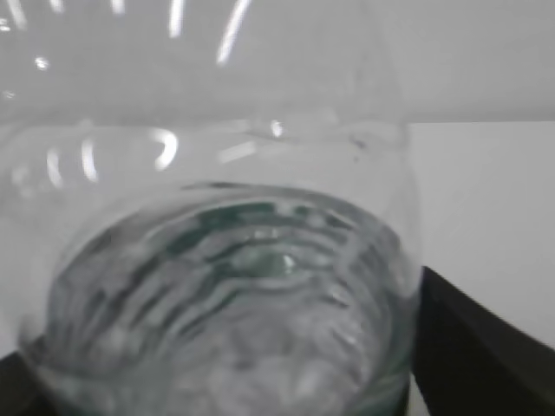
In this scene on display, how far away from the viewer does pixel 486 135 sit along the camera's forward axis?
0.29 m

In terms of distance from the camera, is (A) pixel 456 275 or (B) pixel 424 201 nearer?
(A) pixel 456 275

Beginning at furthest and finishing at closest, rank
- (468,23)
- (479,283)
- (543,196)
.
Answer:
(468,23) > (543,196) > (479,283)

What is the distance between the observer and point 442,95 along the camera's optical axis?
1.059 feet

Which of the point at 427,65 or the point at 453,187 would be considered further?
the point at 427,65

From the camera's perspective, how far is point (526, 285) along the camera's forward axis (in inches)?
6.97

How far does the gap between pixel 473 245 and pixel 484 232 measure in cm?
1.2

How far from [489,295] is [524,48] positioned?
0.646 ft

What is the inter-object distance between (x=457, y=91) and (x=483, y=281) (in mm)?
183

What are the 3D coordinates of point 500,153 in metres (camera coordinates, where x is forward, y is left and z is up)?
(0.268, -0.138, 0.024)

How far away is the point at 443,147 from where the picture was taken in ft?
0.93

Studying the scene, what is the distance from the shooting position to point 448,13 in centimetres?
28.7

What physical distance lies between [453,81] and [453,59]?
1.6cm

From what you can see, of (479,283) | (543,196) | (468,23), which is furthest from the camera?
(468,23)

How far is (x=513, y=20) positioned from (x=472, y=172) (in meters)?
0.11

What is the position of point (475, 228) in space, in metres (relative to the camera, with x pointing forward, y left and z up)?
(0.212, -0.097, -0.018)

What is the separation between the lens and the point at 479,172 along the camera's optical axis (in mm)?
252

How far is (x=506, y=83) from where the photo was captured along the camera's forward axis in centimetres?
30.7

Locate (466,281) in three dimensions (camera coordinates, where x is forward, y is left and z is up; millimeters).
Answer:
(184, -80, -38)

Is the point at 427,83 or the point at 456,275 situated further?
the point at 427,83

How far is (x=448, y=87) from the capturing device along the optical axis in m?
0.32

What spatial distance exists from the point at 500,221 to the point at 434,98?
0.463 ft

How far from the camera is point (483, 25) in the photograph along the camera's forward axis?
11.30 inches
